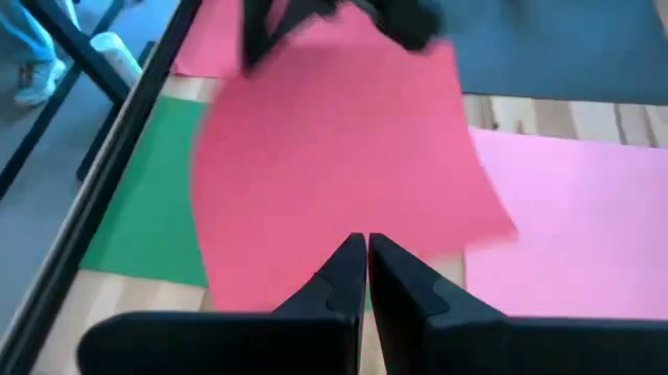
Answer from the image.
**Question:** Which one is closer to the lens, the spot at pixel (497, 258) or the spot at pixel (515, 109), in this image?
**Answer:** Should be the spot at pixel (497, 258).

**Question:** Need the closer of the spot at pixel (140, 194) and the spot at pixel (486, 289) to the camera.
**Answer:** That's the spot at pixel (486, 289).

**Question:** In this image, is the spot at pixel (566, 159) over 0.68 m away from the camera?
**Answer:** No.

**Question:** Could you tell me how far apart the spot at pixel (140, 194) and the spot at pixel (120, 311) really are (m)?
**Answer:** Just about 0.131 m.

